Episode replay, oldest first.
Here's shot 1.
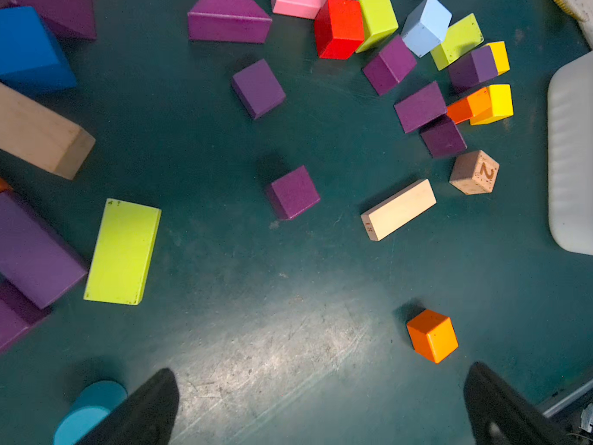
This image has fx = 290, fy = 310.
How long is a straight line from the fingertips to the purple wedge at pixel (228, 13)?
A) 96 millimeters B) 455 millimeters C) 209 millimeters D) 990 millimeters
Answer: C) 209 millimeters
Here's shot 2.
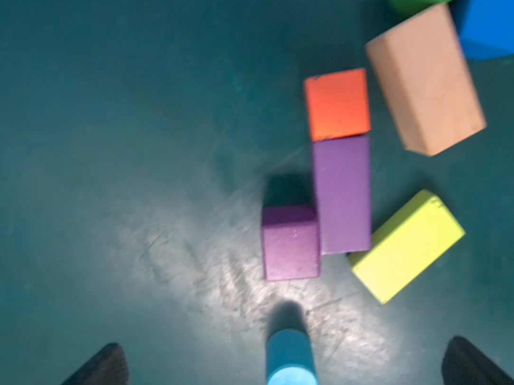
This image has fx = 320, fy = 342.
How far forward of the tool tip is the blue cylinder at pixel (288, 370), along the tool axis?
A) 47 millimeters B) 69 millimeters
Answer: A) 47 millimeters
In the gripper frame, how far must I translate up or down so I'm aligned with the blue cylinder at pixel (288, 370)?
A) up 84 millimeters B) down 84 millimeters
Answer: B) down 84 millimeters
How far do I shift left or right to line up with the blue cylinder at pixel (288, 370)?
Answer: Right 4 millimeters
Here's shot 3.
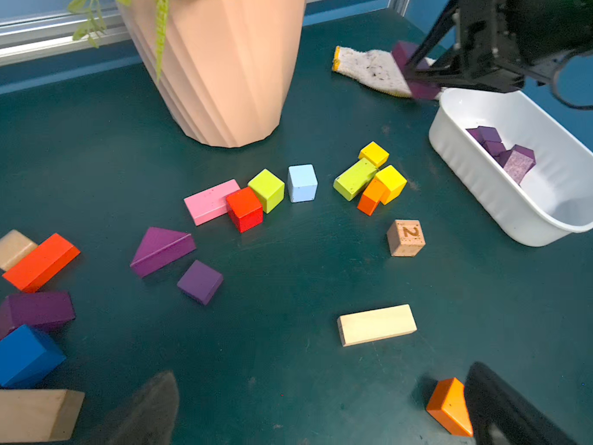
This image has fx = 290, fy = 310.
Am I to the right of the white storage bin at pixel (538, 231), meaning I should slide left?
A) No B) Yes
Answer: A) No
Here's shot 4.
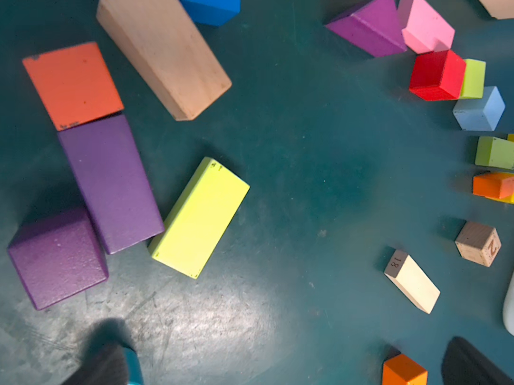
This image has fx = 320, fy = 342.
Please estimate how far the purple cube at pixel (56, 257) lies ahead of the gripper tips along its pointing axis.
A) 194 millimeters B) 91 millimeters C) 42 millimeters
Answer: C) 42 millimeters
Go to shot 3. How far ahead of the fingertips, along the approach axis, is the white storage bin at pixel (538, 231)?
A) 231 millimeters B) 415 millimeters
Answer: A) 231 millimeters
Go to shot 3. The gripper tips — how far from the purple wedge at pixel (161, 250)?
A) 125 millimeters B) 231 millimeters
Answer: B) 231 millimeters
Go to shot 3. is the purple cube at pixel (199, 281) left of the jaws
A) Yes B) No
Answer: A) Yes
